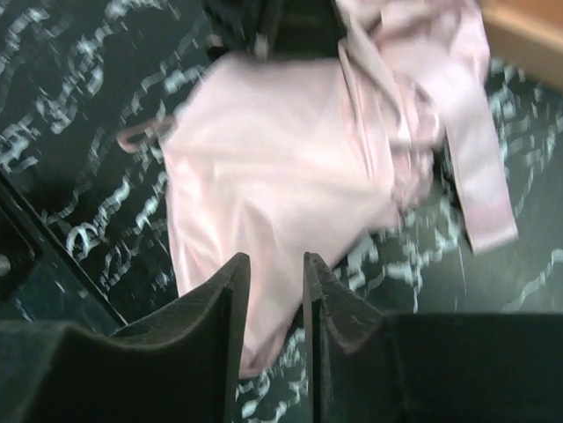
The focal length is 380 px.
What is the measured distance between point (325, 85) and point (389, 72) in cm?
3.6

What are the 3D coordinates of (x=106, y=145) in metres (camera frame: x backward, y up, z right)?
(-0.358, 0.061, -0.161)

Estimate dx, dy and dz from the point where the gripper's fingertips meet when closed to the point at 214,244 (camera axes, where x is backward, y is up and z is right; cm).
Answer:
(-5.9, 0.1, -3.4)

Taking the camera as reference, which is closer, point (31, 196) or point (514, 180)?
point (514, 180)

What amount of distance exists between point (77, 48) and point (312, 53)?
27.2cm

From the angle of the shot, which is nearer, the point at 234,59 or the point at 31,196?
the point at 234,59

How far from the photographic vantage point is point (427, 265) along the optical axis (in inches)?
10.16

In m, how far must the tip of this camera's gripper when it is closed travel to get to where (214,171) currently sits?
0.084

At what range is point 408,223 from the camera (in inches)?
10.43

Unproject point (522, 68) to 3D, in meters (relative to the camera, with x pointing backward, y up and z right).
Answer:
(-0.246, 0.095, 0.160)

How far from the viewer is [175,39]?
34.5 cm

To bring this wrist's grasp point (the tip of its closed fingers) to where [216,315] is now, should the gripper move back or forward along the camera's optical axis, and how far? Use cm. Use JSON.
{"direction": "back", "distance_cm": 6.3}

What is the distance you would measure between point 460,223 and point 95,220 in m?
0.308

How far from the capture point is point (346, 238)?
7.63 inches

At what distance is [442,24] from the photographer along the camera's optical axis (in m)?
0.220

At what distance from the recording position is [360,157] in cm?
19.4

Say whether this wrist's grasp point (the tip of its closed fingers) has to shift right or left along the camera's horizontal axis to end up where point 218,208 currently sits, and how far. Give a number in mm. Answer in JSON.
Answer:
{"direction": "left", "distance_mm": 32}

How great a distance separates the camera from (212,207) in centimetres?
21.2

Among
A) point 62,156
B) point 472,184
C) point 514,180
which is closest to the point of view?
point 472,184

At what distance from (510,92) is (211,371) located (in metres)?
0.268

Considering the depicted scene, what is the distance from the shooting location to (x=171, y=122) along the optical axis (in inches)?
13.27

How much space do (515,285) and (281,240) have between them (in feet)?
0.531

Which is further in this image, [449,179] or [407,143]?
[449,179]

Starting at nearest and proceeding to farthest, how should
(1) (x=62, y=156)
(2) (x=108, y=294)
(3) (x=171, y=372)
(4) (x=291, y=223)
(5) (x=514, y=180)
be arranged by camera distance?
1. (3) (x=171, y=372)
2. (4) (x=291, y=223)
3. (5) (x=514, y=180)
4. (2) (x=108, y=294)
5. (1) (x=62, y=156)

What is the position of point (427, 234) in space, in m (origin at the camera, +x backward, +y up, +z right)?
(-0.260, -0.016, 0.101)

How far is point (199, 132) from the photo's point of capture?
0.223 m

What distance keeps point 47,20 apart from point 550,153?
473 mm
